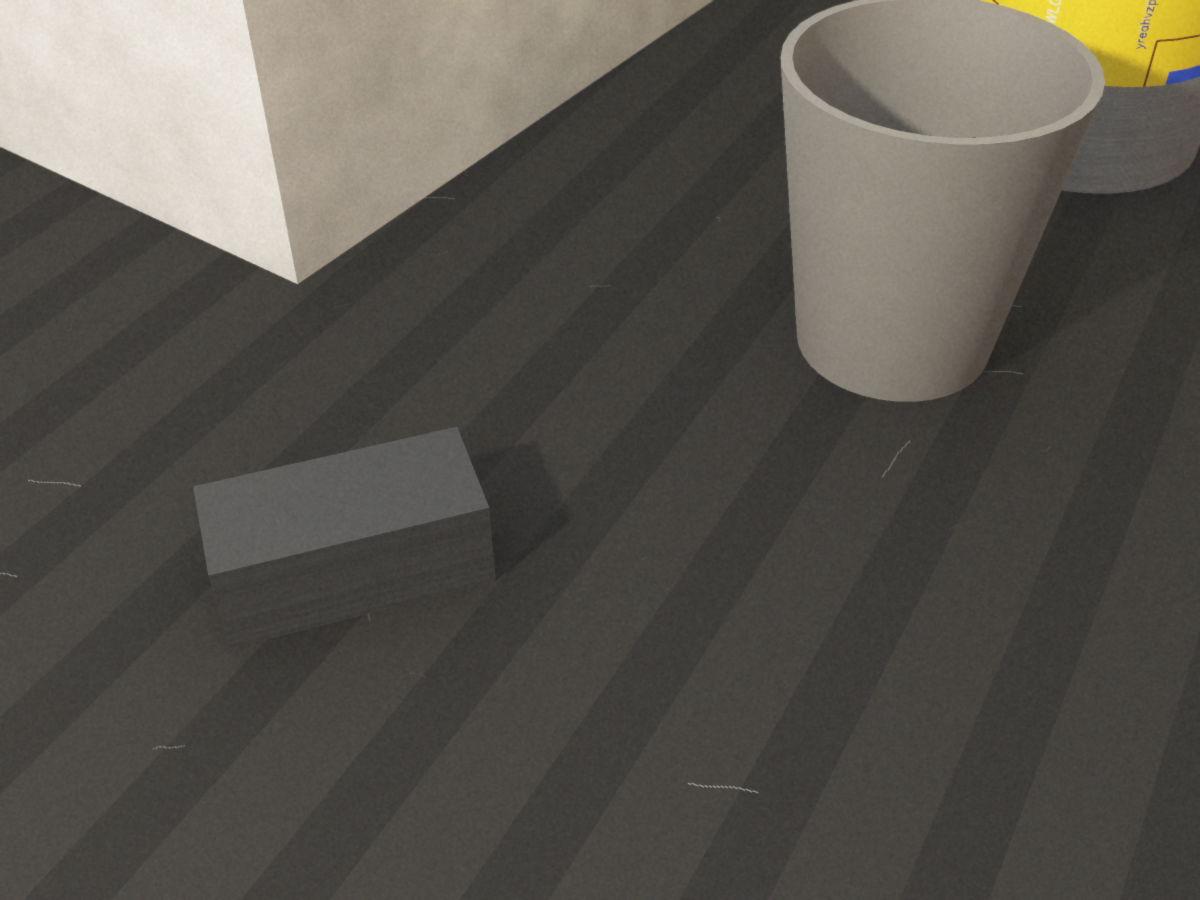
What's the as-the-crow-flies distance from the block near (344, 535) to point (675, 720)? Round it.
Answer:
Around 9 cm.
Is the distance from the camera to point (675, 720) greater than the distance to point (994, 1)? Reply YES or NO.
Answer:
NO.
Which object has the greater depth, the block near (344, 535) or point (604, 14)?
Answer:
Point (604, 14).
